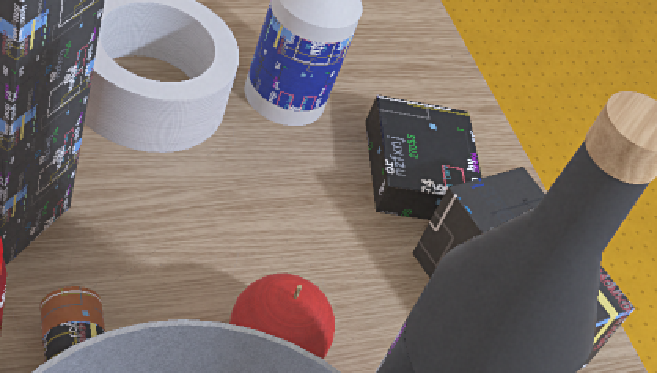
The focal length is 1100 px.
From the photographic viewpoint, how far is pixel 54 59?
54.9cm

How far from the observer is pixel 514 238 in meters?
0.44

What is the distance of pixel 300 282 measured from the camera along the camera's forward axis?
24.44 inches

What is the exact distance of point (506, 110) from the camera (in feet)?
6.99

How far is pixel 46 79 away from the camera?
1.815 ft

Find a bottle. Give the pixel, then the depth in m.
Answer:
(516, 310), 0.436 m

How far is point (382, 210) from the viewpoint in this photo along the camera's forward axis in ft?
2.46
